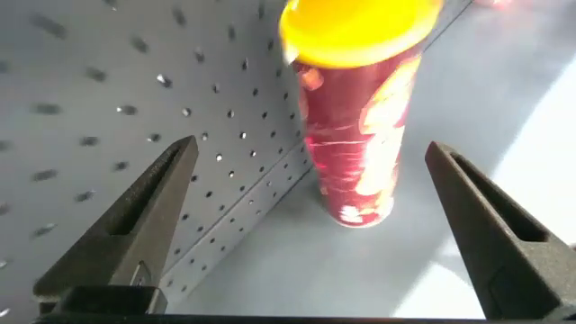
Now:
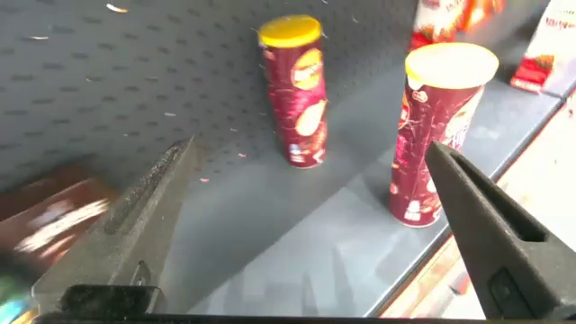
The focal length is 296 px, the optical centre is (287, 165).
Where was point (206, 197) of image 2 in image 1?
[211, 298]
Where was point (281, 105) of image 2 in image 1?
[327, 159]
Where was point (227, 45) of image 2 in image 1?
[199, 51]
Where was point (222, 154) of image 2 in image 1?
[225, 226]
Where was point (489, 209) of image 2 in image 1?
on the gripper
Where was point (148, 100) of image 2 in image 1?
[45, 214]
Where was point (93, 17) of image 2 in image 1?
out of view
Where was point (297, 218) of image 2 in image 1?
out of view
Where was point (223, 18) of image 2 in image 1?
out of view
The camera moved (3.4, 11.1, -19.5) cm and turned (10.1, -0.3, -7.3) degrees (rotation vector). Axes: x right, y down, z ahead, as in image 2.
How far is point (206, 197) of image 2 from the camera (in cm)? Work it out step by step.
Same point in image 1: (211, 298)
Lens distortion: small
Corrected for the turn = (211, 298) rotated by (-10.1, 0.3, 7.3) degrees = (184, 354)
Shift in y = 354 - 197 = 157 px
Pixels from centre = 354 - 165 = 189 px
Depth = (focal length * move down - pixels from centre * move ahead) / shift = (296 * 11.1 - 189 * (-19.5)) / 157 = (3285.6 - (-3685.5)) / 157 = 6971.1 / 157 = 44.4 cm
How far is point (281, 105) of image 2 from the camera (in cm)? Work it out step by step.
Same point in image 1: (327, 159)
Lens distortion: small
Corrected for the turn = (327, 159) rotated by (-10.1, 0.3, 7.3) degrees = (326, 217)
Shift in y = 217 - 105 = 112 px
Pixels from centre = 217 - 165 = 52 px
Depth = (focal length * move down - pixels from centre * move ahead) / shift = (296 * 11.1 - 52 * (-19.5)) / 112 = (3285.6 - (-1014)) / 112 = 4299.6 / 112 = 38.4 cm
